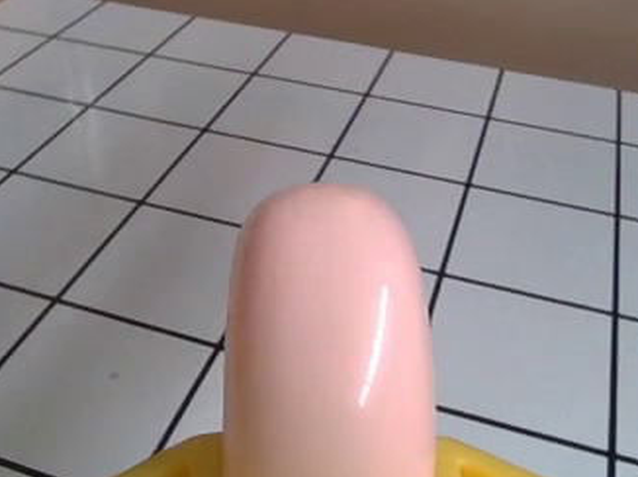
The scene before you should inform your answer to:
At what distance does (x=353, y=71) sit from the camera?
67.1cm

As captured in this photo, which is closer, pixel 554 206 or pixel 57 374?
pixel 57 374

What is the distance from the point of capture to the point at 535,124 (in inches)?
24.08

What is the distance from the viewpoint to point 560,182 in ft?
1.796

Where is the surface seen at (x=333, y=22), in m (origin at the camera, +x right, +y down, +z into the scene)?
(0.015, -0.220, 0.776)

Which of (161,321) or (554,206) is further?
(554,206)

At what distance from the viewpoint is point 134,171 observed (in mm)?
537

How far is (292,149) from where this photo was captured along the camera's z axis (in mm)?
566

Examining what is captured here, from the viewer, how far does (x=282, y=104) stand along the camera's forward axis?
0.619 metres

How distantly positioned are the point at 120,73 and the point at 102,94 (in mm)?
38

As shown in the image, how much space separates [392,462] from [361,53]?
0.660 meters

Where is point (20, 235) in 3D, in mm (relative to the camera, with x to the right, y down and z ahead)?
(-185, -2, 476)

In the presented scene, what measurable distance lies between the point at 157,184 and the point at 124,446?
21.3 centimetres

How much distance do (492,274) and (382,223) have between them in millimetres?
400

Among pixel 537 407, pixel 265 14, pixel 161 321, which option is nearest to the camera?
pixel 537 407

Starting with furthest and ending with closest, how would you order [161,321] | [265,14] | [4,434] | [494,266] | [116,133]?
[265,14] > [116,133] > [494,266] > [161,321] > [4,434]

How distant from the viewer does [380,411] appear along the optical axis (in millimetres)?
68

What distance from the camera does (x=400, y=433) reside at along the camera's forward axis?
69mm

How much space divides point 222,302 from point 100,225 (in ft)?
0.350

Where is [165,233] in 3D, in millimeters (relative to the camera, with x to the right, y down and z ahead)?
(-96, -3, 484)

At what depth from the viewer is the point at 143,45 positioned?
69.4 centimetres

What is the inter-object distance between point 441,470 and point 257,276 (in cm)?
2.8

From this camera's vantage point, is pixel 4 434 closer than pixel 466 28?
Yes
